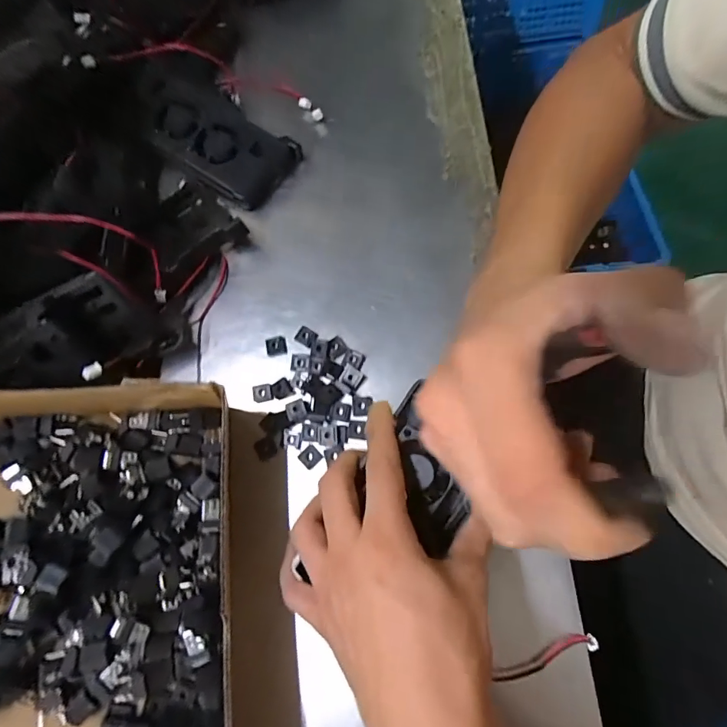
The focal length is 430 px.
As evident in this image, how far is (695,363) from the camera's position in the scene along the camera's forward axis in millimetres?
94

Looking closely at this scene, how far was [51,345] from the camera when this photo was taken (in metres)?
0.286

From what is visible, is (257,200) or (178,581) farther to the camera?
(257,200)

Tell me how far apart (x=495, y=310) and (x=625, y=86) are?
19.8cm

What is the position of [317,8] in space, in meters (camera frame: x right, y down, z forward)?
(-0.042, -0.325, 0.396)

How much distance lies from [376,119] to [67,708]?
0.446 meters

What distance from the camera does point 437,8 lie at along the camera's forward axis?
15.46 inches

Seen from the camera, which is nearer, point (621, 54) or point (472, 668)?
point (472, 668)

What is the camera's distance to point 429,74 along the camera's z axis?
36.8cm

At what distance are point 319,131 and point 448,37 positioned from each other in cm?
13.8

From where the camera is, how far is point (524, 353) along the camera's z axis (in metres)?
0.131

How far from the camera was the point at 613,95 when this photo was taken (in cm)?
24.6

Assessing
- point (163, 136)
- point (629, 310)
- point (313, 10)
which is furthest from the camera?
point (313, 10)

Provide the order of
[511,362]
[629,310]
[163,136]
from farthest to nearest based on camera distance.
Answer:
[163,136], [511,362], [629,310]

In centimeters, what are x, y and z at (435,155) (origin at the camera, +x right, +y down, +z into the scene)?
(5.8, -16.9, 35.1)

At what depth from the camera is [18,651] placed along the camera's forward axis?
0.242 metres

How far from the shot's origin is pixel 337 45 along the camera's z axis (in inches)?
15.27

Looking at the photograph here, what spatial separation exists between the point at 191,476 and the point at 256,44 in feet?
1.258

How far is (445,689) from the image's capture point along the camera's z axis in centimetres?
17.0

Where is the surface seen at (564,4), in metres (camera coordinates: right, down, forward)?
(0.417, -0.746, 0.901)

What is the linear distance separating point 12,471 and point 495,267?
11.88 inches

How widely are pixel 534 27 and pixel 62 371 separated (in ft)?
3.705
